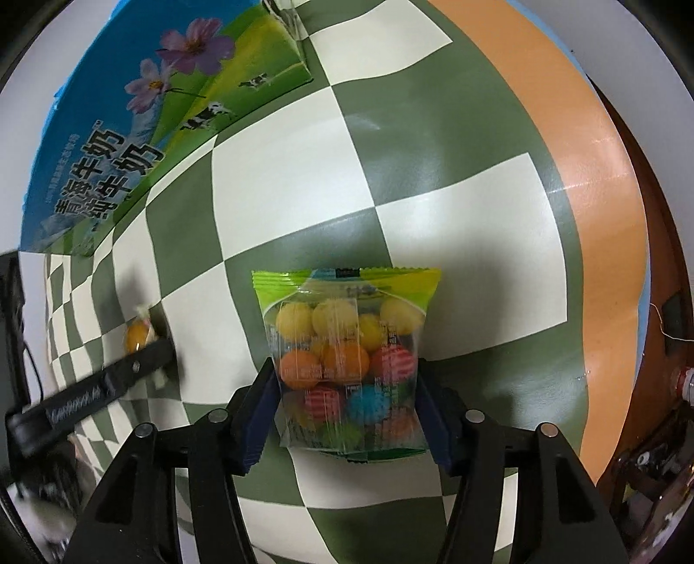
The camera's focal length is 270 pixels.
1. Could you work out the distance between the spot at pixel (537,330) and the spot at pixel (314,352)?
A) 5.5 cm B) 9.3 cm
B
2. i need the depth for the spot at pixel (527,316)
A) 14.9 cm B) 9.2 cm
B
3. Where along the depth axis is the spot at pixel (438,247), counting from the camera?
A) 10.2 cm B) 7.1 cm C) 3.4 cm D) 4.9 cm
A
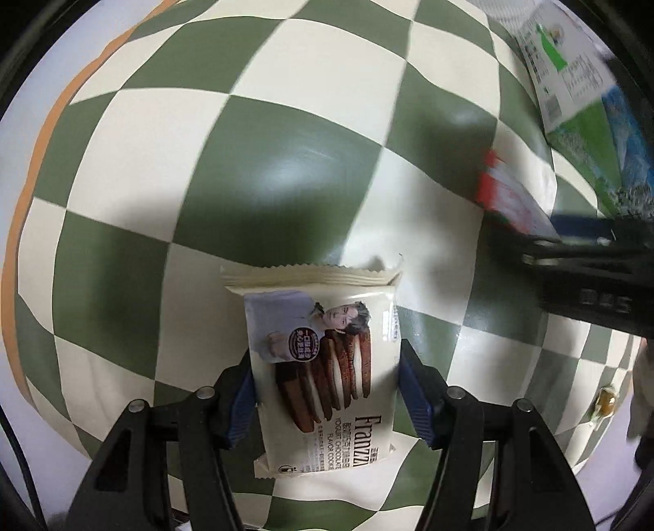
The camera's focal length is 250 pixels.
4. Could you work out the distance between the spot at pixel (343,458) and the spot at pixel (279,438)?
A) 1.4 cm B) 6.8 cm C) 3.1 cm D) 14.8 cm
C
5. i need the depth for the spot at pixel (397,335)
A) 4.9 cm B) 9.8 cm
B
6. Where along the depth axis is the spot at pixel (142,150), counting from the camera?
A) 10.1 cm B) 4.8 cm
A
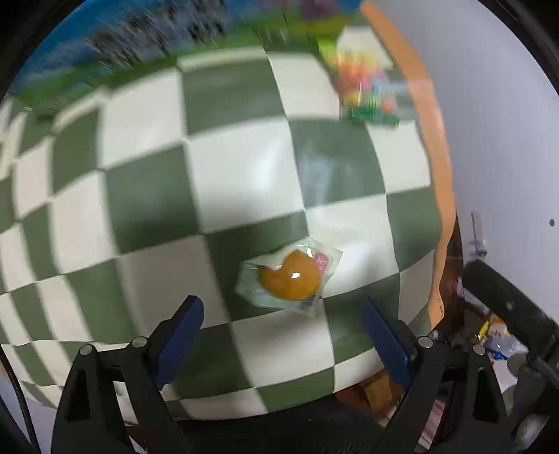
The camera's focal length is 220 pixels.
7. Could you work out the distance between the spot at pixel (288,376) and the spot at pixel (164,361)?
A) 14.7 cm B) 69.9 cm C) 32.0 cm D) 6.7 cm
A
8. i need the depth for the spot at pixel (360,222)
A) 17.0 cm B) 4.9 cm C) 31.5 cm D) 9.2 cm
A
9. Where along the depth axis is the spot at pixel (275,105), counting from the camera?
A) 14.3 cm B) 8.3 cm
A
